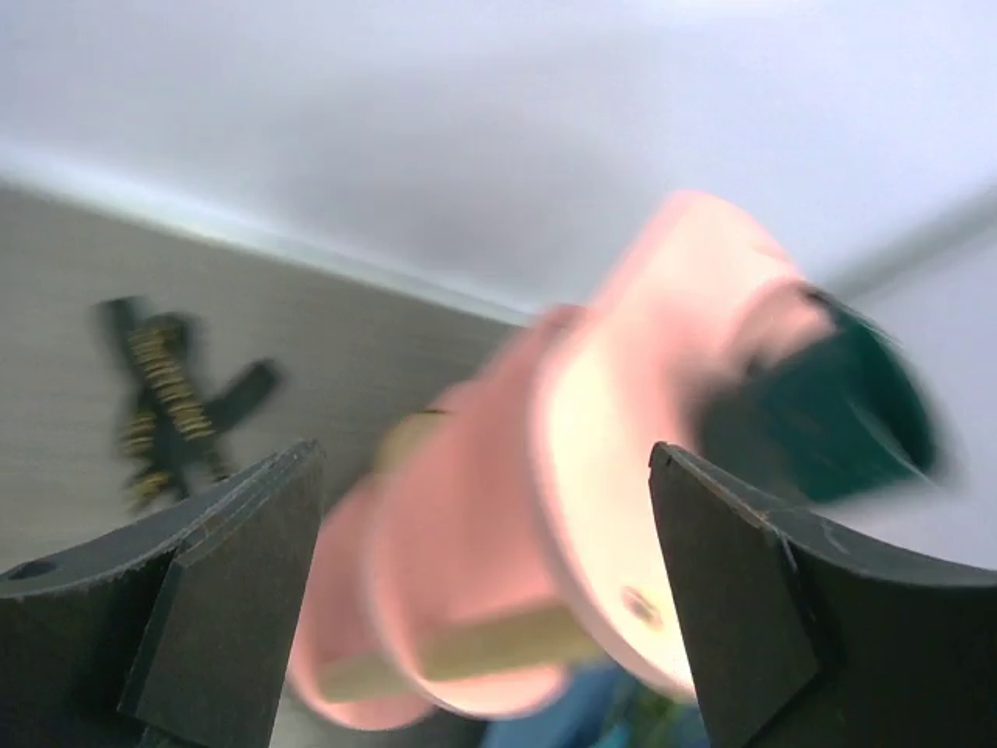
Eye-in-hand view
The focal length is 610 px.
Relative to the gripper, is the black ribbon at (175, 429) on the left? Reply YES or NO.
YES
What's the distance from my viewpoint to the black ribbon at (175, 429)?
Estimated at 50.2 centimetres.
